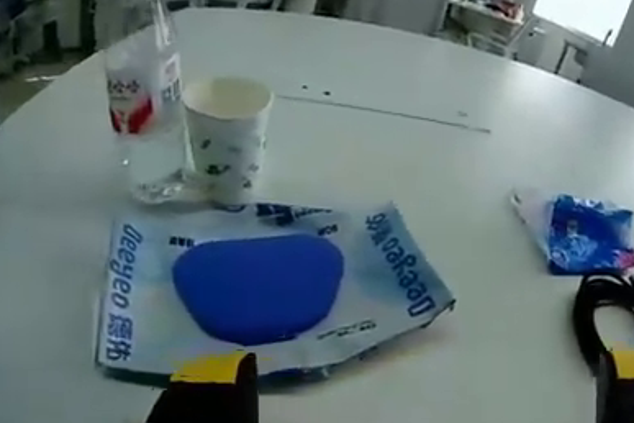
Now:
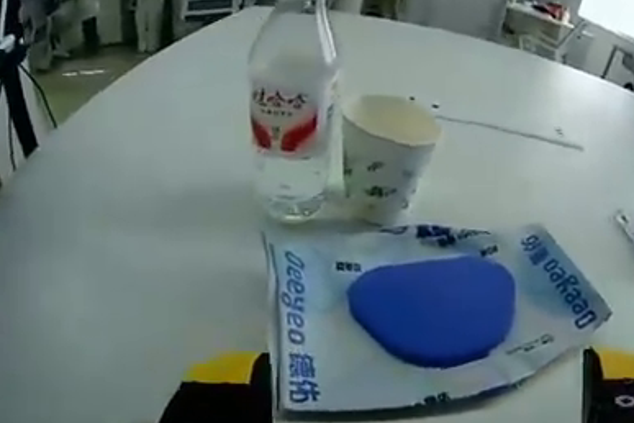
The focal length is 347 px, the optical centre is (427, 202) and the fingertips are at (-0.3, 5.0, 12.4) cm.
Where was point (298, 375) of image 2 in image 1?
[117, 335]
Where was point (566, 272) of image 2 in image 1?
[404, 252]
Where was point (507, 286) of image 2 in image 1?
[335, 266]
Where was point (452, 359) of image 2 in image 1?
[256, 338]
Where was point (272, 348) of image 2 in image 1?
[96, 308]
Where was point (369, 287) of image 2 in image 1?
[193, 261]
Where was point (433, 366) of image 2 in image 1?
[235, 342]
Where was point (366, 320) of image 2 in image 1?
[183, 292]
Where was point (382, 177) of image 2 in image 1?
[213, 155]
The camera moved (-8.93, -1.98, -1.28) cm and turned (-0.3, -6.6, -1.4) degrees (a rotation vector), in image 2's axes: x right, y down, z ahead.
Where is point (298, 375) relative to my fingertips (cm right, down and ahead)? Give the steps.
In image 1: (117, 335)
Lens distortion: too large to triangulate
Depth by eye ≈ 15.0 cm
Right of the camera ≈ -6.5 cm
Down from the camera ≈ 8.7 cm
Offset = (right, down, depth) − fingertips = (-6.5, 8.7, 15.0) − (-0.3, 5.0, 12.4) = (-6.2, 3.7, 2.6) cm
Would the fingertips close on that exact spot? no
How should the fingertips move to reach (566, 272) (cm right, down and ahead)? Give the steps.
In image 1: (404, 252)
Lens distortion: too large to triangulate
Depth by eye ≈ 23.1 cm
Right of the camera ≈ 10.0 cm
Down from the camera ≈ 5.0 cm
Offset = (right, down, depth) − fingertips = (10.0, 5.0, 23.1) − (-0.3, 5.0, 12.4) = (10.3, 0.0, 10.7) cm
Would the fingertips close on that exact spot? no
